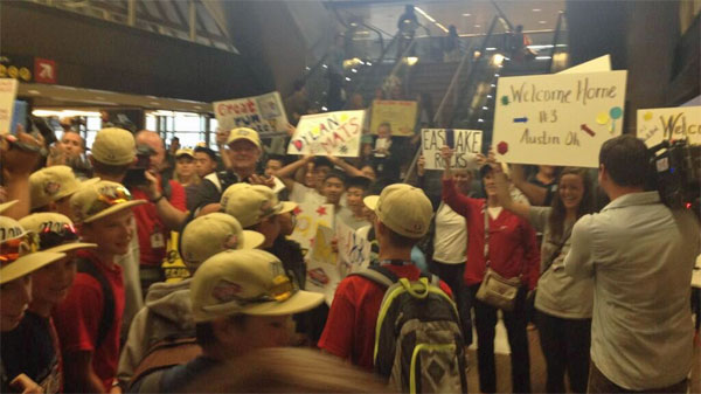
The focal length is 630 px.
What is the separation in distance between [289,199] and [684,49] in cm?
603

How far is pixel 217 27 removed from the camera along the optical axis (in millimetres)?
14828

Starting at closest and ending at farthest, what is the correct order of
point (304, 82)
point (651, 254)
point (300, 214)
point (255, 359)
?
point (255, 359) < point (651, 254) < point (300, 214) < point (304, 82)

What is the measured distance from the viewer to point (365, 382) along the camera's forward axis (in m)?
0.73

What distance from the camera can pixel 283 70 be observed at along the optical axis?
14.9 metres

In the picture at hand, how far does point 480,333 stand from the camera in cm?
479

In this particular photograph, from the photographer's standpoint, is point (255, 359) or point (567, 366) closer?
point (255, 359)

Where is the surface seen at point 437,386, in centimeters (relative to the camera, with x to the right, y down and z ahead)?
(30, 65, 217)

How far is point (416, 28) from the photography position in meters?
14.7

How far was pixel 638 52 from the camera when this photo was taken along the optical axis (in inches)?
382

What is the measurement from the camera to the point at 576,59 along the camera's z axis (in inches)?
461

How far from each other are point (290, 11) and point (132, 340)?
13.9 m

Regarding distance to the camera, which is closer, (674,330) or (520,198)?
(674,330)

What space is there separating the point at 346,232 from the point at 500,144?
1.21m

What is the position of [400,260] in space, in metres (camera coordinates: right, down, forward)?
(0.19, 0.24, 2.46)

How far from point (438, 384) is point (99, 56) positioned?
1086cm

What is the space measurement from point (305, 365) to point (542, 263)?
3639mm

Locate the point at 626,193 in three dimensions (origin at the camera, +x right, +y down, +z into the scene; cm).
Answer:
(117, -1, 270)

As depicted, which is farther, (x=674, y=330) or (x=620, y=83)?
(x=620, y=83)

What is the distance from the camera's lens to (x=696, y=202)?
2666mm

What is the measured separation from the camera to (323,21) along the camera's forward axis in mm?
16438

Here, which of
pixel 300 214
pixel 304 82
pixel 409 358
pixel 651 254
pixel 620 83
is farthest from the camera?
pixel 304 82

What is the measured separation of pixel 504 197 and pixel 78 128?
22.9 feet
